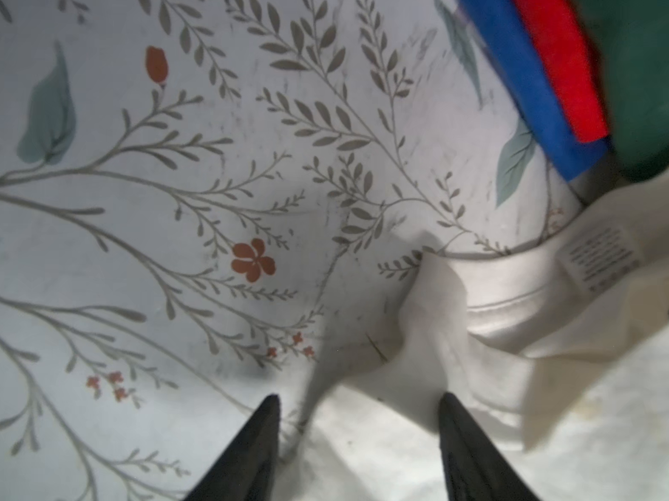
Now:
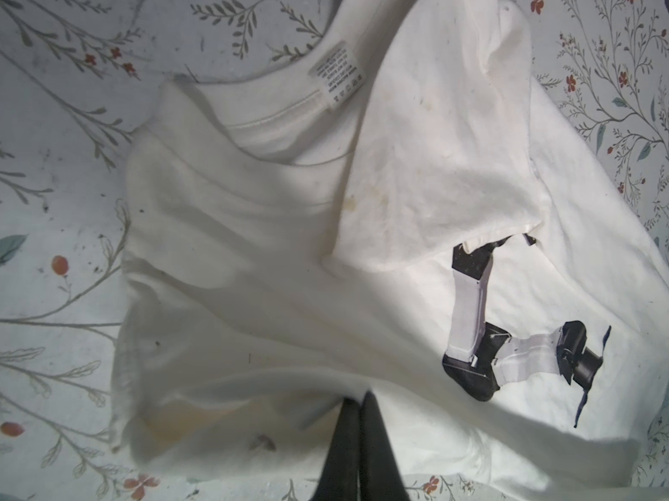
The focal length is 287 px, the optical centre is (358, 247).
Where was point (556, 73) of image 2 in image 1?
out of view
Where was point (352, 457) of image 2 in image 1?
on the gripper
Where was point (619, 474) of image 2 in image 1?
out of view
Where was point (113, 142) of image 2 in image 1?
[285, 437]
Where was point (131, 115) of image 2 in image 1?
[306, 403]
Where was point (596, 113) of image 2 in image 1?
out of view
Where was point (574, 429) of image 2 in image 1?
out of view
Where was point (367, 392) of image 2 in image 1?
moved
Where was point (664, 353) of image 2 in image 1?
out of view
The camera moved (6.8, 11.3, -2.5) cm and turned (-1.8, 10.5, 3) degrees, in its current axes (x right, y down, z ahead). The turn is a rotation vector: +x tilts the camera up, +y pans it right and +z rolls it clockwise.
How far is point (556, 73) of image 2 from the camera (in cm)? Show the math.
Match in image 1: out of view, so can't triangulate
Depth by eye ≈ 25.4 cm
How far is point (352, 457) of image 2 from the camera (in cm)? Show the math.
Match in image 1: it moves with the camera, so can't triangulate
Depth by eye ≈ 6.8 cm
